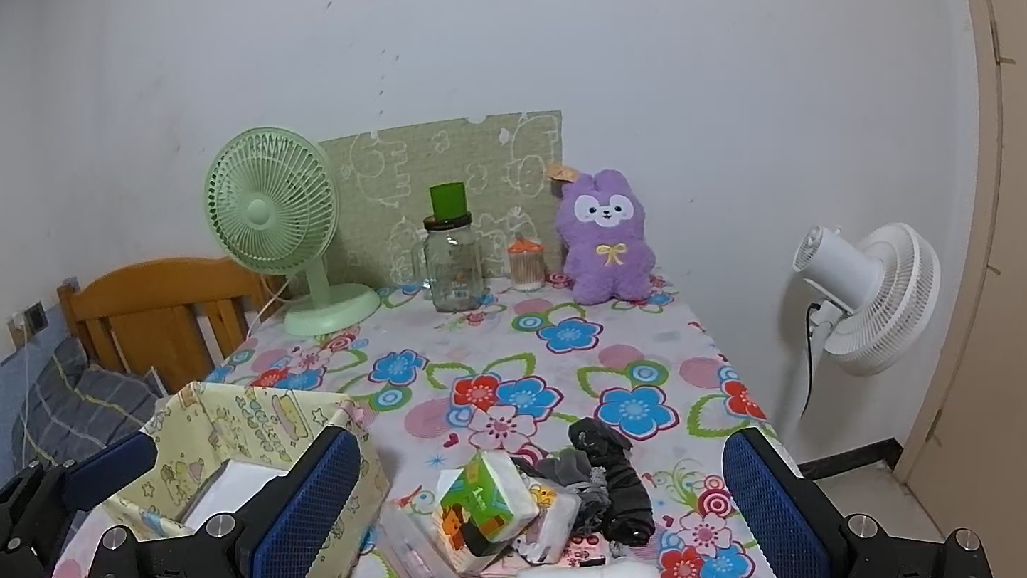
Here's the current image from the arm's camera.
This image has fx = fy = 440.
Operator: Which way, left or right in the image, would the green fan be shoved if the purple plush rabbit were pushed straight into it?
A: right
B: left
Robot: B
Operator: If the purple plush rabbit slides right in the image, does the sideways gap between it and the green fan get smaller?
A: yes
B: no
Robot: B
